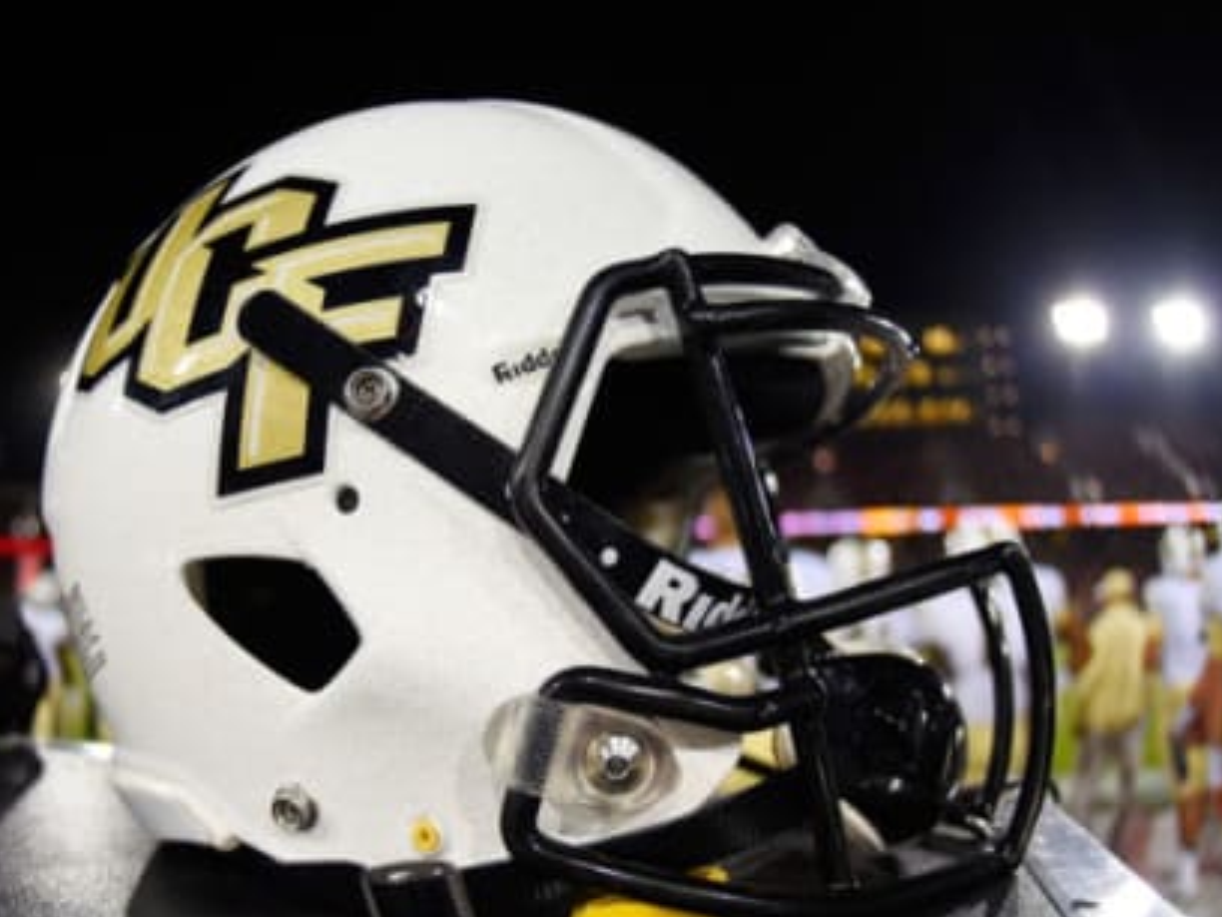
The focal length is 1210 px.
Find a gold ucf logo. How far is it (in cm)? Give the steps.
Position in the image: (244, 265)
Endpoints: (79, 391), (471, 211)
Apparent size = √((471 - 79)² + (391 - 211)²) = 431 px
Physical size ≈ 13.5 cm
Distance = focal length · physical size / apparent size = 1210 · 13.5 / 431 = 37.9 cm
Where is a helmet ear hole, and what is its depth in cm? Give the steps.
Position in the image: (277, 615)
Endpoints: (190, 561), (348, 660)
Apparent size = √((348 - 190)² + (660 - 561)²) = 186 px
Physical size ≈ 6.3 cm
Distance = focal length · physical size / apparent size = 1210 · 6.3 / 186 = 41.0 cm
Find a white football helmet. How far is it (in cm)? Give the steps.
Position in the image: (501, 534)
Endpoints: (115, 292), (1013, 858)
Apparent size = √((1013 - 115)² + (858 - 292)²) = 1061 px
Physical size ≈ 32.2 cm
Distance = focal length · physical size / apparent size = 1210 · 32.2 / 1061 = 36.7 cm
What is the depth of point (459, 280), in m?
0.37
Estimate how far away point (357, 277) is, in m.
0.37
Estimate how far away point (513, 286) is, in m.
0.37
